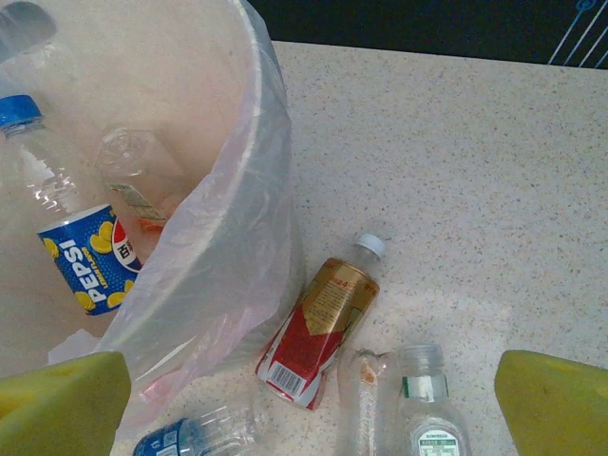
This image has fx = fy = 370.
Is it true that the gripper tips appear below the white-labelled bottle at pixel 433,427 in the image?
no

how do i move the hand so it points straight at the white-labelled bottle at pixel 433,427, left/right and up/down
0.106 m right; 0.214 m down

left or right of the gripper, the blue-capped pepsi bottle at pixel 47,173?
left

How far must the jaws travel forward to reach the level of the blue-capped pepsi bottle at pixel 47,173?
0.196 m

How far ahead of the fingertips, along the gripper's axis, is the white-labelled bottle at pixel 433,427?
0.139 m

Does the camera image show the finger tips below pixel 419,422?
no

